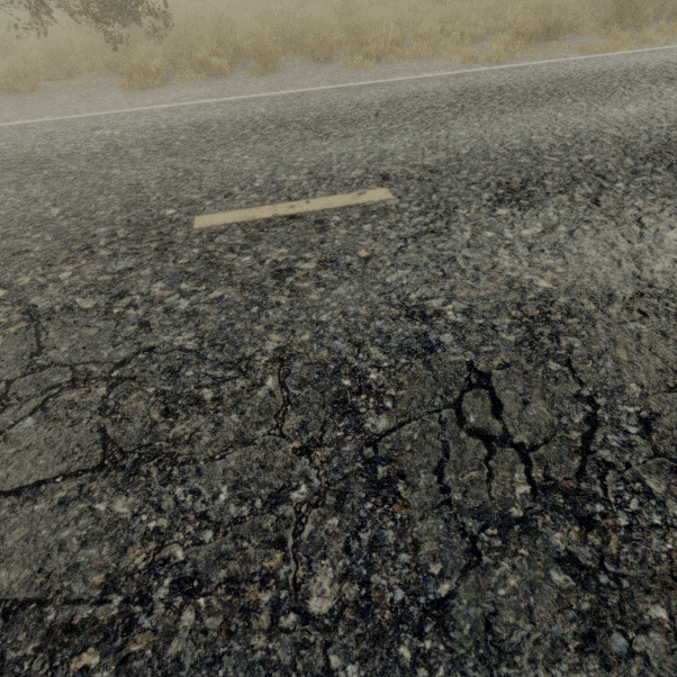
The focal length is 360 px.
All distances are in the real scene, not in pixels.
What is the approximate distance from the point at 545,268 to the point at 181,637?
243 cm

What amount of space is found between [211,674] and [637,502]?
1.55 m

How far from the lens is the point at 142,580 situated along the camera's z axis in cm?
122

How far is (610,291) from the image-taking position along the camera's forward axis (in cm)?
199

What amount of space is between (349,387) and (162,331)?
1.08 m

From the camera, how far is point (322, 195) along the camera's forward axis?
2.87 m

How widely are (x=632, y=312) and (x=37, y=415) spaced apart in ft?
9.78

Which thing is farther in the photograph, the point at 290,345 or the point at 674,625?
the point at 290,345

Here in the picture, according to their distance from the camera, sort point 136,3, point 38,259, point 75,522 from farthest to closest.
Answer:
1. point 136,3
2. point 38,259
3. point 75,522

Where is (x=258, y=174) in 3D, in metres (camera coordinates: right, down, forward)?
(-0.70, -1.43, 3.20)

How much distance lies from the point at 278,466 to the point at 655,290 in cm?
222

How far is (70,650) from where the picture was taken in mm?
1112

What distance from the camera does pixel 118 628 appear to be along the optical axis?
114cm

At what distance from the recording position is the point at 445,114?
4.04 m

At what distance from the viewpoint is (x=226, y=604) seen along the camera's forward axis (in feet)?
3.83

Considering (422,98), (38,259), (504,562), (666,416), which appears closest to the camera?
(504,562)

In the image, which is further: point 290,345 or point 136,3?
point 136,3

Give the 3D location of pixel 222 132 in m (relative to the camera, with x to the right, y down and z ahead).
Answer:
(-1.29, -2.29, 4.06)

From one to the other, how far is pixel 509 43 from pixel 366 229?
7.50m

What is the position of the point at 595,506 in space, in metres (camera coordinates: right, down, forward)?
(0.95, 0.62, 1.30)

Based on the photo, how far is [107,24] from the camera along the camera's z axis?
22.1 feet

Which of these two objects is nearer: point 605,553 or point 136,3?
point 605,553

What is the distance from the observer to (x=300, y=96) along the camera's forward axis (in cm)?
503
